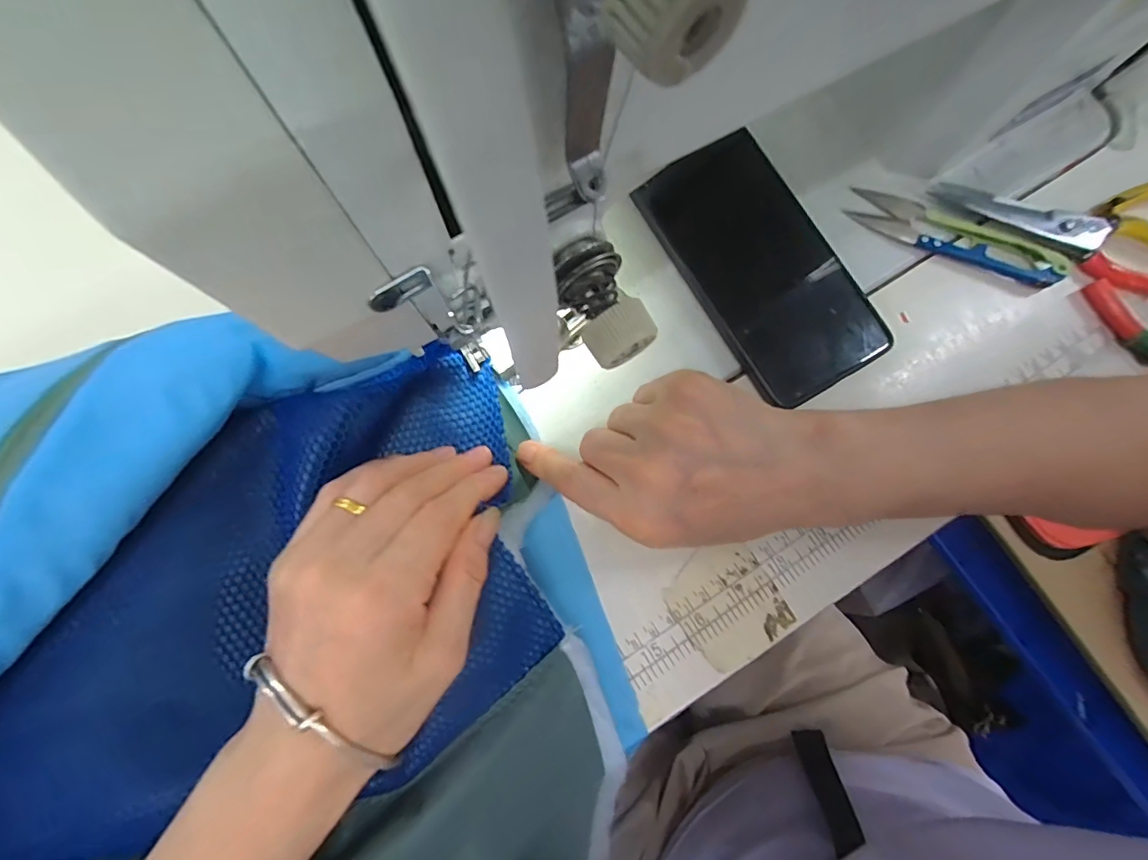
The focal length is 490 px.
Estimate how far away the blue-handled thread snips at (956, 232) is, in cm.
28.2
